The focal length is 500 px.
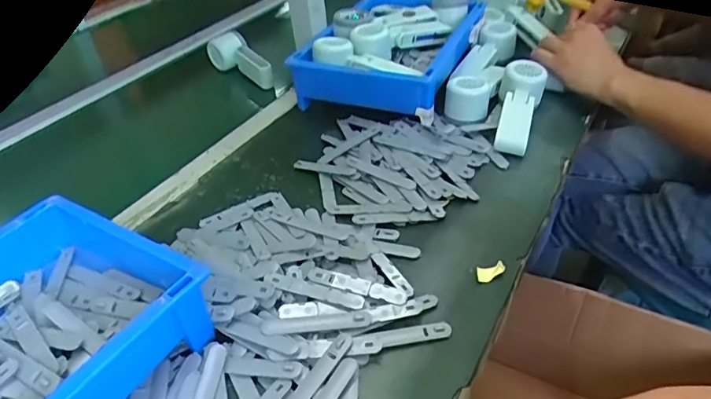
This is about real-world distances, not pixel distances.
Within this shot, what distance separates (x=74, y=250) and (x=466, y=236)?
15.78 inches

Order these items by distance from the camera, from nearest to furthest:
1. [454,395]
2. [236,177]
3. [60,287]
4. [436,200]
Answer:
[454,395] < [60,287] < [436,200] < [236,177]

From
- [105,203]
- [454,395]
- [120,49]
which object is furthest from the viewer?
[105,203]

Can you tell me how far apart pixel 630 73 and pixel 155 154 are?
112.9cm

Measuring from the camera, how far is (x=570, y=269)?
0.982 metres

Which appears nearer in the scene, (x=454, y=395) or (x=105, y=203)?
(x=454, y=395)

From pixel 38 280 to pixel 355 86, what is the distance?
423 mm

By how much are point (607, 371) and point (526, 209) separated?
0.379m

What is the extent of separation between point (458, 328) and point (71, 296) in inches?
13.78

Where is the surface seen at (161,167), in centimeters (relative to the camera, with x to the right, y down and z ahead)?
(-52.2, -8.6, 135.7)

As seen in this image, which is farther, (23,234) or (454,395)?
(23,234)

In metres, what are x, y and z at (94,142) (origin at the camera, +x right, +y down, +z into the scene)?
(-0.683, -0.149, 1.322)

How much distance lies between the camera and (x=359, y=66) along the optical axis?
26.81 inches

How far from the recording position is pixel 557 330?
77.5 centimetres

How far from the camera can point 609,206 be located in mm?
852

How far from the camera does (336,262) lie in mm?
503

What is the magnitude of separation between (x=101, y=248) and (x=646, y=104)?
0.791m

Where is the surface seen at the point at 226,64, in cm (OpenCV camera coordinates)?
(-22.6, -23.7, 88.5)

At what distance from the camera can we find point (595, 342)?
2.480ft

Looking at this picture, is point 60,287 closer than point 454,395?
No

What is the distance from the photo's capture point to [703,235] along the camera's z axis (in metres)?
0.717

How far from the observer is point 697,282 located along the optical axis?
0.738 meters

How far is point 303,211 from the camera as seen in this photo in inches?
22.62
